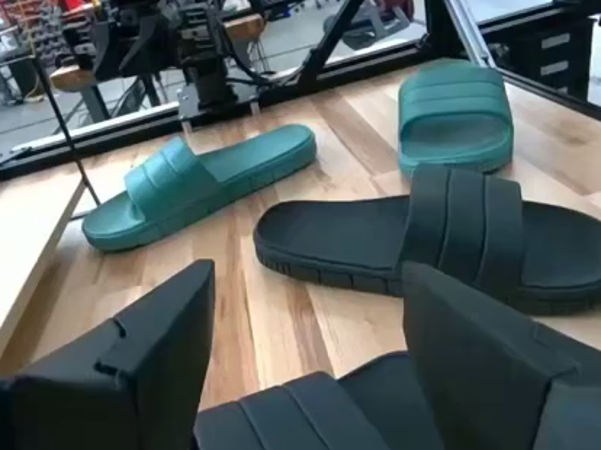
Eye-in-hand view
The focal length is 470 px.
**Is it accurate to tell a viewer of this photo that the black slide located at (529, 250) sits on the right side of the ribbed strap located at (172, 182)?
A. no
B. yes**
B. yes

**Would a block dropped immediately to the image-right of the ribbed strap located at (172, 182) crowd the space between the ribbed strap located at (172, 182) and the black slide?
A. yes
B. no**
A. yes

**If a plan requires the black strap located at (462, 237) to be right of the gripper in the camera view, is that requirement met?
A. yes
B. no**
A. yes

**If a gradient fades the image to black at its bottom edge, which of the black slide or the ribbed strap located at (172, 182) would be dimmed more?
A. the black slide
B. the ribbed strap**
A. the black slide

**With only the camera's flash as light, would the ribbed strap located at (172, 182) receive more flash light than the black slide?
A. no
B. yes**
A. no

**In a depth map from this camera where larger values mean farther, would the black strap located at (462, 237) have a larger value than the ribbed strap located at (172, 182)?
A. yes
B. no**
B. no

